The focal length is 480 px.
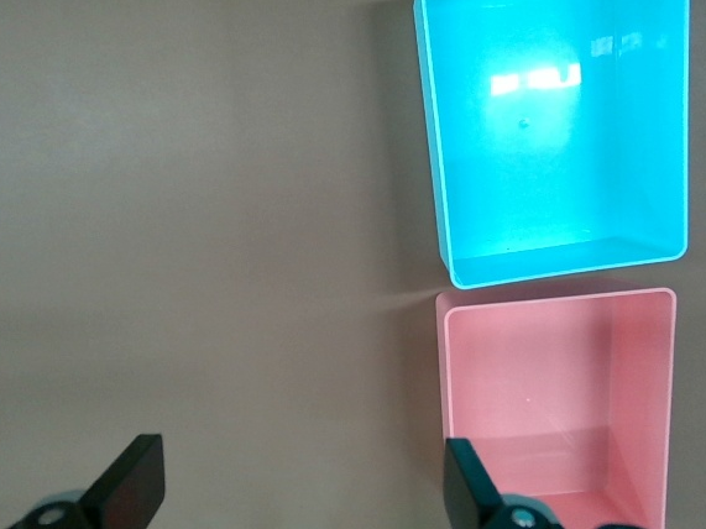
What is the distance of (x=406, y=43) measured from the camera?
0.543 meters

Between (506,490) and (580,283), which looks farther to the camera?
(506,490)

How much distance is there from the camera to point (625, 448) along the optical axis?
601 millimetres

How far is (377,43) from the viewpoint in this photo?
0.543 metres

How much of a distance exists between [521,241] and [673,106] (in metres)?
0.200

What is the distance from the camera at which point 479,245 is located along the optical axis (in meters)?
0.585

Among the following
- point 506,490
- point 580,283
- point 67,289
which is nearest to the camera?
point 580,283

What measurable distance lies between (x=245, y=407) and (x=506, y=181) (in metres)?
0.432

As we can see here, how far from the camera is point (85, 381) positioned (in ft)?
1.987

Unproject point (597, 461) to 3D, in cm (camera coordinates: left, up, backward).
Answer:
(-32.7, -26.4, -63.7)

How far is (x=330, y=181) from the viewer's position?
568 millimetres

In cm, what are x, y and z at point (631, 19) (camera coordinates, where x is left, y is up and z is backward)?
(-29.3, 25.9, -51.2)

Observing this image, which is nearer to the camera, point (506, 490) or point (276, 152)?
point (276, 152)

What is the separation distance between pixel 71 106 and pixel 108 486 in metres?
0.560

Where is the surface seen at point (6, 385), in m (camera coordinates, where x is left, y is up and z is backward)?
(0.452, -0.157, -0.604)

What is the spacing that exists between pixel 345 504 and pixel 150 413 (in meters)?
0.290

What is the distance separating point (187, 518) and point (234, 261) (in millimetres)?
369

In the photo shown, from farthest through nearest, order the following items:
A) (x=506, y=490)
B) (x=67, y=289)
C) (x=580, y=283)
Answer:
(x=506, y=490)
(x=67, y=289)
(x=580, y=283)

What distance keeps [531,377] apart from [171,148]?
527 millimetres

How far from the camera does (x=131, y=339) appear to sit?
1.958ft

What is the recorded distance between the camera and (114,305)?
0.589 meters

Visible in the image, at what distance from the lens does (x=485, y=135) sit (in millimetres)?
562

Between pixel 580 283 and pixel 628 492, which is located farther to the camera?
pixel 628 492
